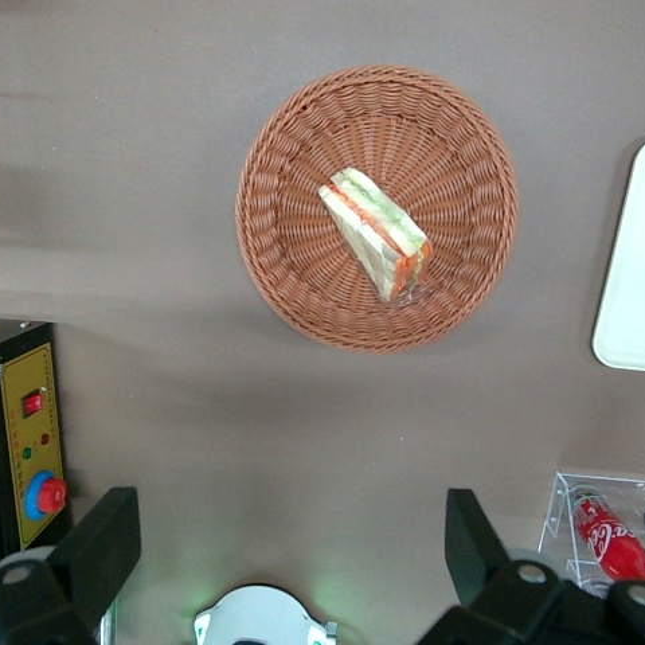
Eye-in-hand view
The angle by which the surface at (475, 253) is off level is 54 degrees.
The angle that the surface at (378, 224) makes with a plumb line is 43 degrees.
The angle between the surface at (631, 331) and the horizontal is 1 degree.
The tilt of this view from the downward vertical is 14 degrees.
